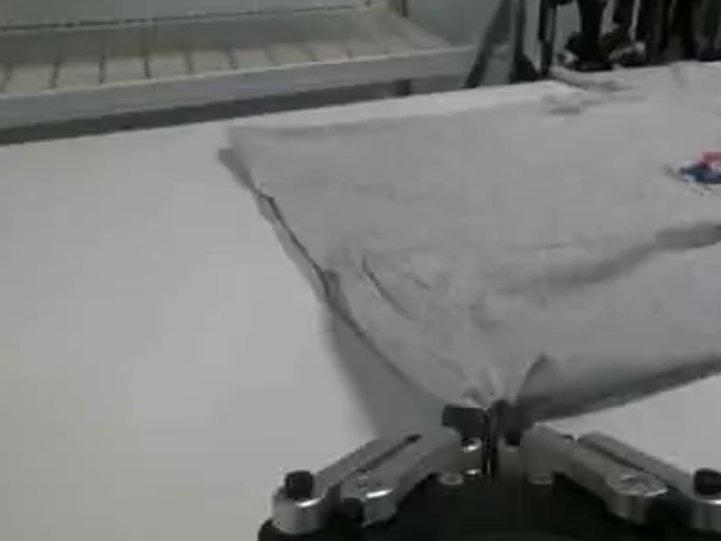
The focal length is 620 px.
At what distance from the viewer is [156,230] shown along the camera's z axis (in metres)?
0.38

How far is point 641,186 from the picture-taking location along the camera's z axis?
0.40 meters

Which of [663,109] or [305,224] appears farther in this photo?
[663,109]

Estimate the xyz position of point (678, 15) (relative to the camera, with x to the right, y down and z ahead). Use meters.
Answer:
(0.732, -0.587, 1.331)

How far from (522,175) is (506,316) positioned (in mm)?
168

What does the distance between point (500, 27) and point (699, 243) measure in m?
1.10

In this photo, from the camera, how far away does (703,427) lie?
0.724 feet

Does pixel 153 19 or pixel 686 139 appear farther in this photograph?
pixel 153 19

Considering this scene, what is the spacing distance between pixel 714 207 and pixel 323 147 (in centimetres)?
27.9

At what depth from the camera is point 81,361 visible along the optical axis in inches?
11.27

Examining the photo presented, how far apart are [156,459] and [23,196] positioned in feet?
0.88

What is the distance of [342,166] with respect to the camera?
1.462ft

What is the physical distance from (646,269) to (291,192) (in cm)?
22.5

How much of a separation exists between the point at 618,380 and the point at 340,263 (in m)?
0.15

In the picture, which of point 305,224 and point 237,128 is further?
point 237,128

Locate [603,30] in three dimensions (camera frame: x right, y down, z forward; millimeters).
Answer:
(499, -492, 1210)

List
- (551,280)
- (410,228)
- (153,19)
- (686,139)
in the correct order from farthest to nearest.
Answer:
(153,19) > (686,139) > (410,228) > (551,280)

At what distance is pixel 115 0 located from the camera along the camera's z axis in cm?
112.8

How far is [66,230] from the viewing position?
1.276ft

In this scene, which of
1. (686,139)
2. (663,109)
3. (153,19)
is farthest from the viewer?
(153,19)

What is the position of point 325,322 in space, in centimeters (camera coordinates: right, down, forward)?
(-1.5, 2.4, 29.7)

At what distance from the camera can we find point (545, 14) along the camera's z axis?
1087 millimetres

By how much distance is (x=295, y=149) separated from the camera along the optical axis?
18.74 inches
